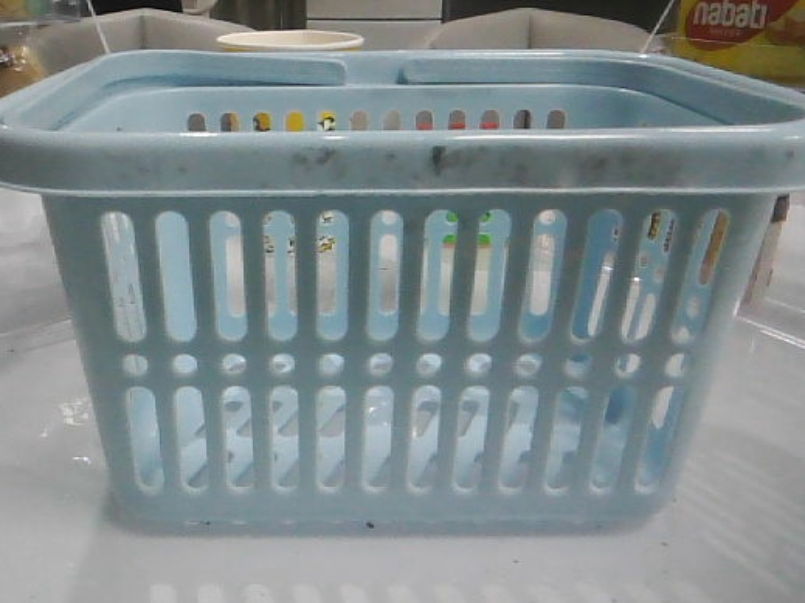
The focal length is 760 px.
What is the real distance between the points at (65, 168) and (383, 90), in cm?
24.8
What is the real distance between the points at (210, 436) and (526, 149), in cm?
16.7
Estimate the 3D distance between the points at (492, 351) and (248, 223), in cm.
10.4
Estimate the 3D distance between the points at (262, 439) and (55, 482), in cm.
13.0
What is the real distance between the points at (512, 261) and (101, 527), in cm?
21.8
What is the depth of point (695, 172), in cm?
24.1
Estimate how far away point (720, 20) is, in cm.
60.9
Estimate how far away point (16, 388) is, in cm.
45.9
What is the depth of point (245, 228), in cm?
27.0
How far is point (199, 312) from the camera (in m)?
0.285
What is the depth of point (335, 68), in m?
0.442
